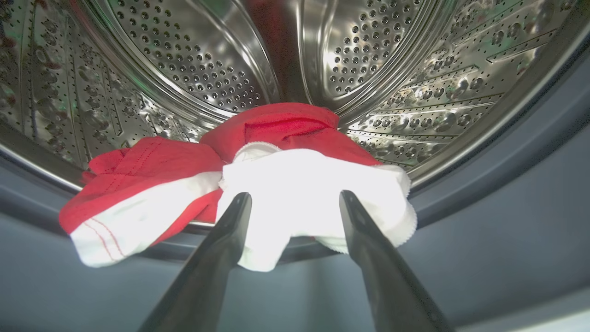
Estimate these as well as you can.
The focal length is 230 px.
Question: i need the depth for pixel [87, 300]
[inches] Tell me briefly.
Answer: Depth: 5.3 inches.

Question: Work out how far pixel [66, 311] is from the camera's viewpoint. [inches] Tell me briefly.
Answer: Maybe 5.0 inches.

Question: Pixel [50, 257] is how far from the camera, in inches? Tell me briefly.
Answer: Looks like 5.3 inches.

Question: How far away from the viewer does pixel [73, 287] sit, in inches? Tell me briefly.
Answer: Close to 5.3 inches.

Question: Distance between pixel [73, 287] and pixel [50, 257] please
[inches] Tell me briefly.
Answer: Roughly 1.0 inches in a straight line.

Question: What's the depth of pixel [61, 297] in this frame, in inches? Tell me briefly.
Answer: Somewhere near 5.1 inches.

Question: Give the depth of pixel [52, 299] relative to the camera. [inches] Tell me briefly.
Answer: The camera is 5.0 inches from pixel [52, 299].

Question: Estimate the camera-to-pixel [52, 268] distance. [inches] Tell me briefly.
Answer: It's about 5.2 inches away.

